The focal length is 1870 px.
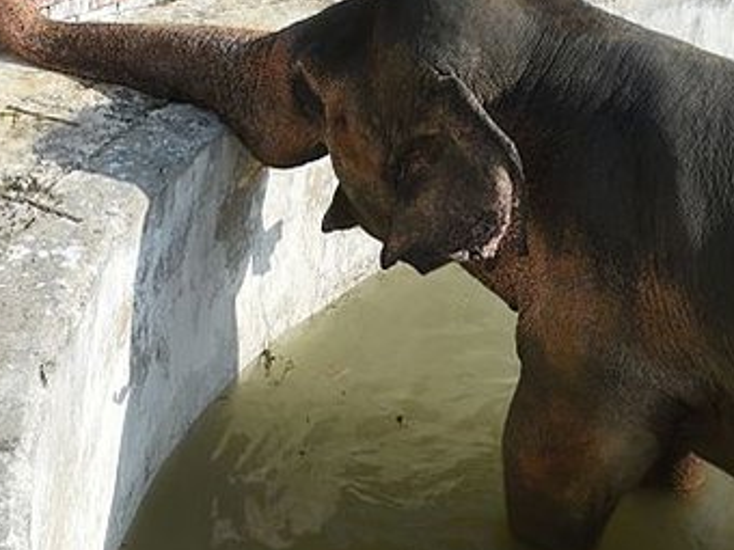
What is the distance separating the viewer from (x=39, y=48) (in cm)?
679

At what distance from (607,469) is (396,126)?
122cm

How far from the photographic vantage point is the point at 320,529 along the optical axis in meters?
6.23

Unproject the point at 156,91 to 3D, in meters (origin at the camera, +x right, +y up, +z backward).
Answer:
(-0.74, 0.65, -6.59)

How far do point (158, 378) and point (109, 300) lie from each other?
0.69 metres

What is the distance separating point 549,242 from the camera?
5549mm

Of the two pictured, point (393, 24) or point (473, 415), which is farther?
point (473, 415)

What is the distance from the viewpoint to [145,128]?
6349 millimetres

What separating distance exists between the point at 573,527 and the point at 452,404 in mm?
1292

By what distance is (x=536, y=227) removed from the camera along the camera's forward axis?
18.3ft

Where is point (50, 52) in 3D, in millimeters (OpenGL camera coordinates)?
(-1144, 806, -6779)

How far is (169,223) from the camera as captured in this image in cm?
615

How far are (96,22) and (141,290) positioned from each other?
4.38ft

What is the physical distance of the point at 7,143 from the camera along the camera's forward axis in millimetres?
6199

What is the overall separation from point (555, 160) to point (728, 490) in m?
1.65

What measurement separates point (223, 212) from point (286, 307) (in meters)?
0.83

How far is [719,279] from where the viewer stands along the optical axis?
5217 mm

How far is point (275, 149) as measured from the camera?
20.8 feet

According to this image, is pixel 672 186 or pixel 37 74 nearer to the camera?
pixel 672 186

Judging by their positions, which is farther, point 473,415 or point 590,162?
point 473,415

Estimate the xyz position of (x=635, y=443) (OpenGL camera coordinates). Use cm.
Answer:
(80, -50, -555)
